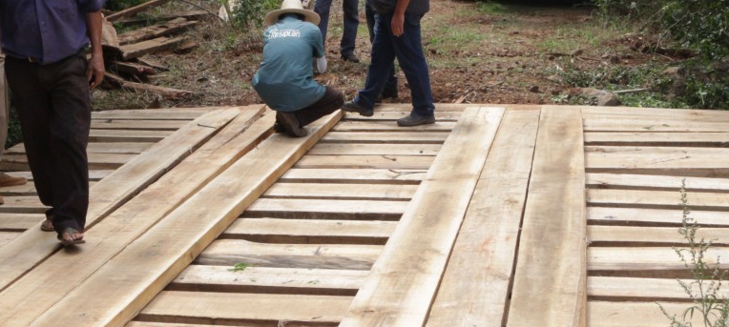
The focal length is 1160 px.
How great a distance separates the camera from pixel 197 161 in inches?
254

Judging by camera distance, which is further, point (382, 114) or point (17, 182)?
point (382, 114)

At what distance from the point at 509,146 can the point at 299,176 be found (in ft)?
4.17

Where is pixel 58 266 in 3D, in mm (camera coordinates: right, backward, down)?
(-1243, -4665, 419)

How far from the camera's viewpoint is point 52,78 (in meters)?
4.86

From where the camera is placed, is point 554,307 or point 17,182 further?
point 17,182

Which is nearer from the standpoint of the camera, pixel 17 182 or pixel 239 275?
pixel 239 275

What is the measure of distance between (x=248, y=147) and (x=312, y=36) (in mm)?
793

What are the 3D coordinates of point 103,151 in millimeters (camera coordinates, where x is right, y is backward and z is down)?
(-1552, -6838, -74)

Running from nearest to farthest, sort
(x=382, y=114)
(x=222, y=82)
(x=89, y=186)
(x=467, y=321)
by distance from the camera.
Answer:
(x=467, y=321) → (x=89, y=186) → (x=382, y=114) → (x=222, y=82)

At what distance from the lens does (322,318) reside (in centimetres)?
417

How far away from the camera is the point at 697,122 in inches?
290

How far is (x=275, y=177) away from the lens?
243 inches

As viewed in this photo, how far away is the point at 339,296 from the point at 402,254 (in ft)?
1.25

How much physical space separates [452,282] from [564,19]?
9.95 meters

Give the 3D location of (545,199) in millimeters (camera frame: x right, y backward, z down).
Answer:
(853, -5544, 172)

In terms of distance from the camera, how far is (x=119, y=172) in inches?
245

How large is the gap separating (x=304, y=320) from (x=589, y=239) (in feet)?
4.90

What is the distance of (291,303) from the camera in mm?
4341

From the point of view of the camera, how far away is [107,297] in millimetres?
4245

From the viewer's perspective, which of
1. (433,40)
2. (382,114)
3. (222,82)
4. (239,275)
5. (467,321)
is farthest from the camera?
(433,40)

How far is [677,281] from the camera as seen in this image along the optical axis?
4199mm

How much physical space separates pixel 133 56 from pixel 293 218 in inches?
196
